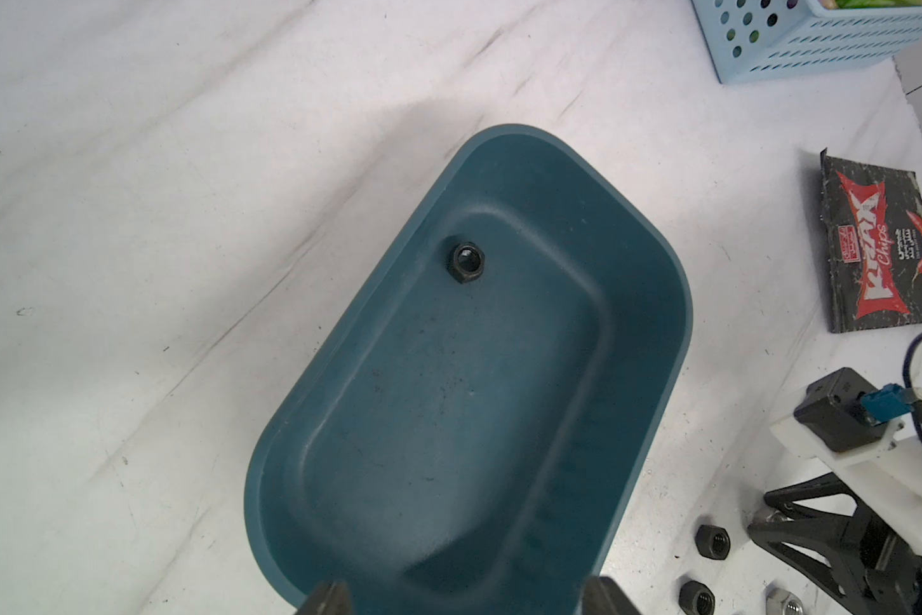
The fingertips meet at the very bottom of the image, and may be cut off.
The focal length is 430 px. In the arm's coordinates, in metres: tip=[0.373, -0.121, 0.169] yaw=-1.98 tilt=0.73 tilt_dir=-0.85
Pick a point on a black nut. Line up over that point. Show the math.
Black nut: pixel (710, 535)
Where the gripper would land: (358, 501)
Offset right in the picture: about 0.246 m
Offset up in the picture: about -0.033 m
Picture right, in the arm's axes = (cos(yaw), sin(yaw)) = (cos(-1.98), sin(-1.98)) = (-0.398, -0.917)
Picture up, in the arm's axes = (-sin(yaw), cos(yaw)) = (0.917, -0.398)
Move = offset right * picture right + offset up * picture up = 0.246 * (-0.398, -0.917) + (-0.033) * (0.917, -0.398) = (-0.128, -0.212) m
New position = tip + move = (0.373, -0.121) + (-0.128, -0.212) = (0.245, -0.333) m
Distance to move = sqrt((-0.128)^2 + (-0.212)^2) = 0.248 m
Lined up before the move (within 0.02 m)? 0.248 >= 0.02, so no
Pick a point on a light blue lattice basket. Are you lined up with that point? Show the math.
Light blue lattice basket: pixel (774, 35)
Where the gripper would land: (358, 501)
Offset right in the picture: about 0.302 m
Offset up in the picture: about 0.322 m
Picture right, in the arm's axes = (cos(yaw), sin(yaw)) = (cos(-1.98), sin(-1.98)) = (-0.398, -0.917)
Picture up, in the arm's axes = (-sin(yaw), cos(yaw)) = (0.917, -0.398)
Move = offset right * picture right + offset up * picture up = 0.302 * (-0.398, -0.917) + 0.322 * (0.917, -0.398) = (0.175, -0.405) m
New position = tip + move = (0.373, -0.121) + (0.175, -0.405) = (0.548, -0.526) m
Distance to move = sqrt(0.175^2 + (-0.405)^2) = 0.441 m
Lined up (within 0.02 m)? 0.441 >= 0.02, so no
